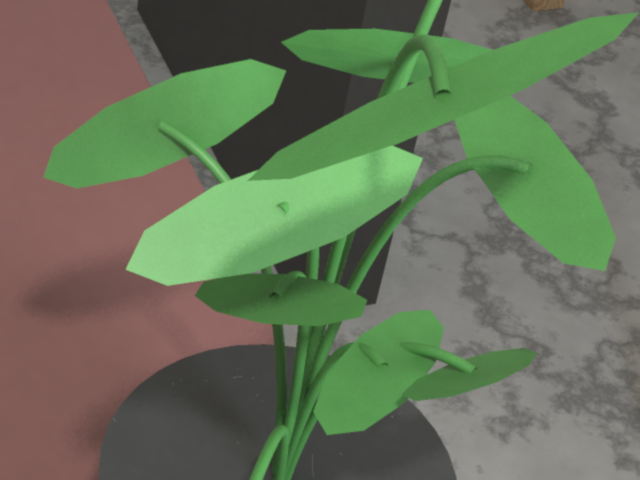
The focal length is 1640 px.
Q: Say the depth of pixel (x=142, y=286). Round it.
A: 88 cm.
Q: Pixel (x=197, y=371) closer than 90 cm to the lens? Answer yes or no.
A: Yes.
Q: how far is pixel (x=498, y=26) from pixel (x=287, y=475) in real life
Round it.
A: 168 cm.
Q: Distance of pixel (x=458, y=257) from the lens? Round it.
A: 187 cm.
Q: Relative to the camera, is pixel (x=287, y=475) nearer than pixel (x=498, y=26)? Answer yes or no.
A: Yes.
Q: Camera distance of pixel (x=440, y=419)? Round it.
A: 168 cm.
